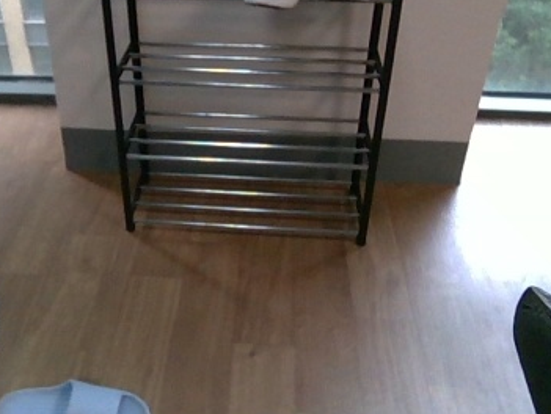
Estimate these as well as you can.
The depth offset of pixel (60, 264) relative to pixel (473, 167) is -36 cm.
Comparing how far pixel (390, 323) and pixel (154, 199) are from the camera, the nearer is pixel (390, 323).
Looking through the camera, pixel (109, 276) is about 113 cm away.
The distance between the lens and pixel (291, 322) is 107 cm.
